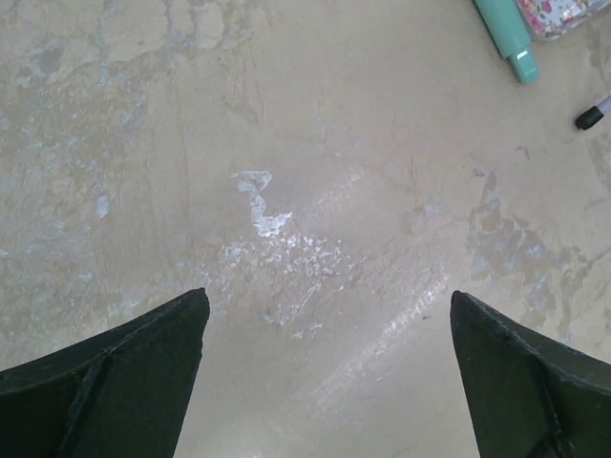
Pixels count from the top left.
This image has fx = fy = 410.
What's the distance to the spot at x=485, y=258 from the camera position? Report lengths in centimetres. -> I'd say 39.8 centimetres.
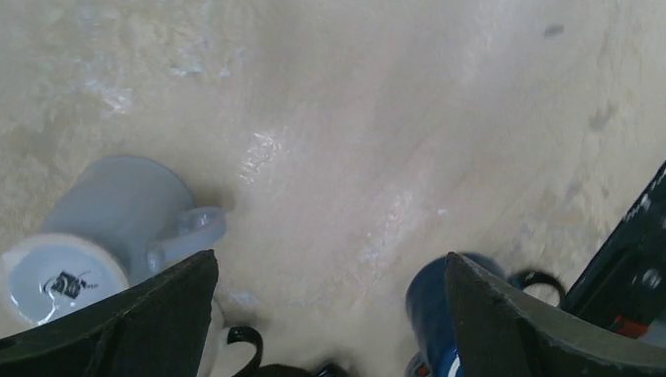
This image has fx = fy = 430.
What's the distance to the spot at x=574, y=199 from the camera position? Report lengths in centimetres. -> I'd say 32.5 centimetres.
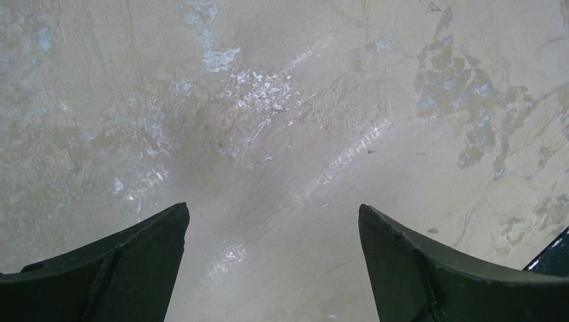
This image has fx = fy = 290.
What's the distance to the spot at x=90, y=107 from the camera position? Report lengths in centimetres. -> I'd say 22.2 centimetres.
